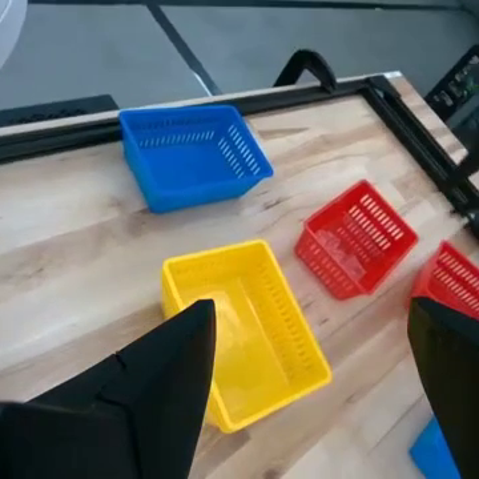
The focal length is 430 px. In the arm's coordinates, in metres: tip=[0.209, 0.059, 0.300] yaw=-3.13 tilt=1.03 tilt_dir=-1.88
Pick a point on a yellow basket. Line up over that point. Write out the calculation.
Yellow basket: at (273, 367)
Spot straight below the gripper: (98, 466)
Error right in the picture ≈ 0.147 m
Error up in the picture ≈ 0.099 m
Picture right, in the arm's axes = (cos(yaw), sin(yaw)) = (cos(-3.13), sin(-3.13)) = (-1.000, -0.012)
Picture up, in the arm's axes = (-sin(yaw), cos(yaw)) = (0.012, -1.000)
Move = error right × picture right + error up × picture up = 0.147 × (-1.000, -0.012) + 0.099 × (0.012, -1.000) = (-0.146, -0.101) m
New position = tip + move = (0.209, 0.059) + (-0.146, -0.101) = (0.063, -0.042) m
Length of the move = √((-0.146)² + (-0.101)²) = 0.178 m
Lined up before the move (within 0.02 m)? 0.178 ≥ 0.02, so no
